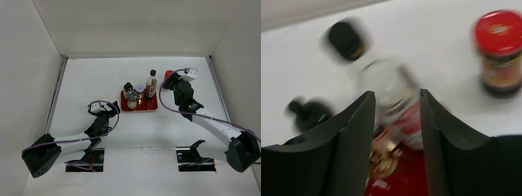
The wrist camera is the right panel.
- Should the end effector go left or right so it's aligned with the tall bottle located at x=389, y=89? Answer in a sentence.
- The side of the gripper that the tall bottle located at x=389, y=89 is on is the left.
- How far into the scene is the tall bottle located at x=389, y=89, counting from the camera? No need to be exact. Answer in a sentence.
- Judging by eye, the tall bottle located at x=389, y=89 is 24 cm from the camera.
